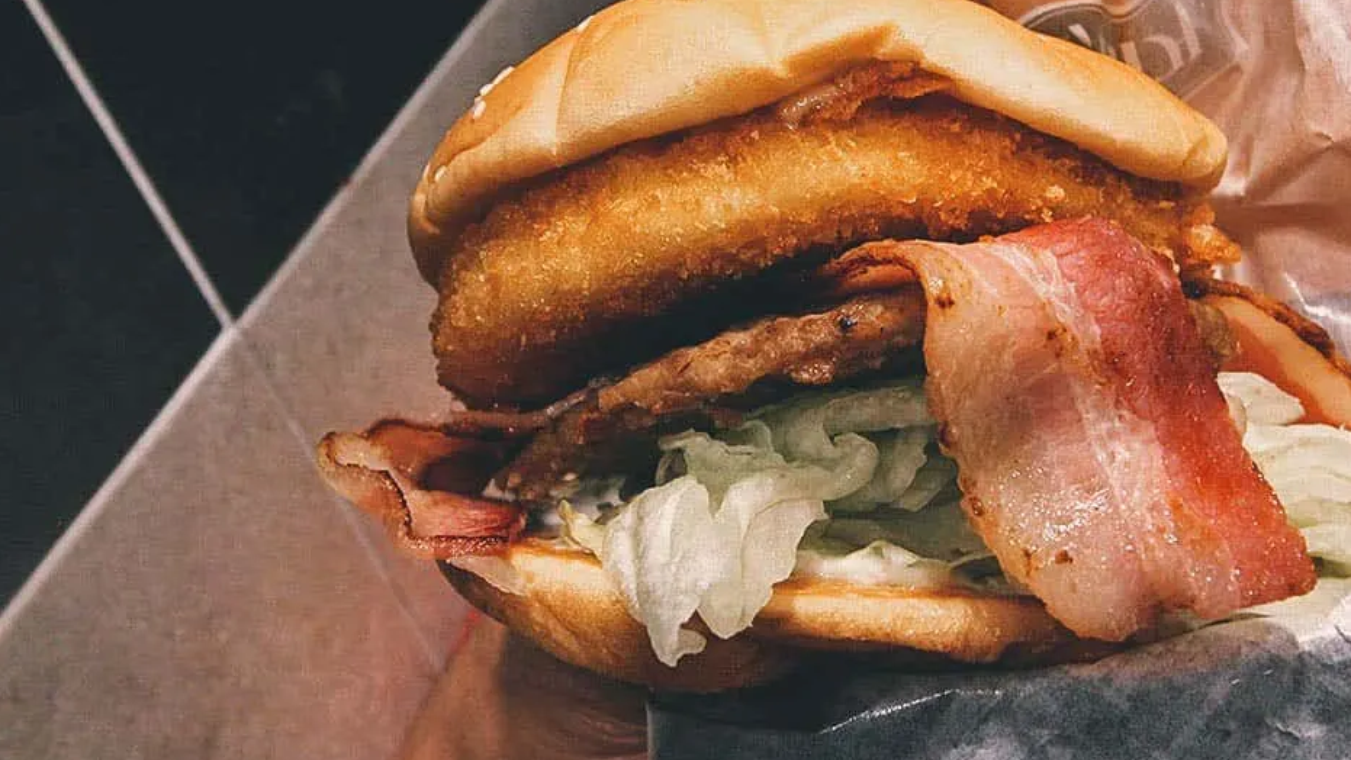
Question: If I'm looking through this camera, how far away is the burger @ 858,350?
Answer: About 0.194 meters.

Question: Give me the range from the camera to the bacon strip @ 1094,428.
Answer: About 0.187 meters.

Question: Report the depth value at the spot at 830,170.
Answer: About 0.193 meters.

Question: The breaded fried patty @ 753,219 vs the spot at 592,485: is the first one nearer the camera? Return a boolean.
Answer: True

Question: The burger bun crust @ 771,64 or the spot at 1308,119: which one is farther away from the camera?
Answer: The spot at 1308,119.

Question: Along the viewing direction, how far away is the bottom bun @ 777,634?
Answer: About 0.196 meters.

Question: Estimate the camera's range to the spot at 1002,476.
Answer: About 0.186 meters.

